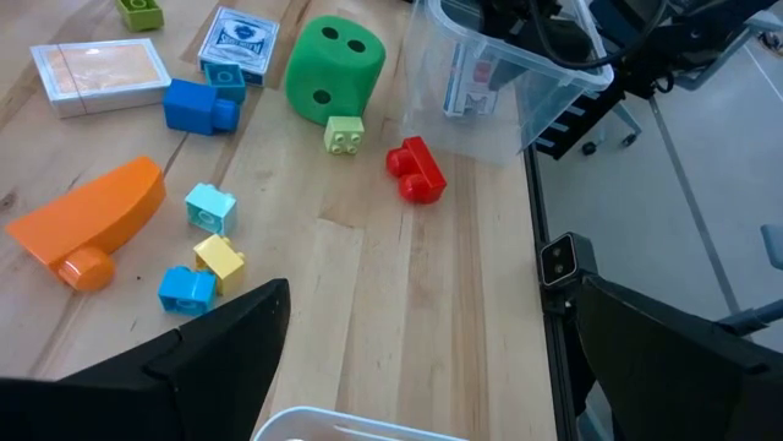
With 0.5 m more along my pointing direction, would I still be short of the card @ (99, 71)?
no
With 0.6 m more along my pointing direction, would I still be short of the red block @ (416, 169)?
no
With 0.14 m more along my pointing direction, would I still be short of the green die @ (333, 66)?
yes
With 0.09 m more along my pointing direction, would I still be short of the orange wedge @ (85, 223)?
yes
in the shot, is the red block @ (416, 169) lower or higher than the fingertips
higher
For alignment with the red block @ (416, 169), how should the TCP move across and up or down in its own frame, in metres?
right by 0.010 / down by 0.029
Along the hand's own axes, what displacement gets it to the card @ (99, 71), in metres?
left by 0.267 / up by 0.063 / forward by 0.266
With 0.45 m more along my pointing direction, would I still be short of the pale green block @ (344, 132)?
no
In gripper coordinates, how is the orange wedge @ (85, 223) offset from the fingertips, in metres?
left by 0.216 / down by 0.033 / forward by 0.147
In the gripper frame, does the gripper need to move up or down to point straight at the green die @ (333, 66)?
up
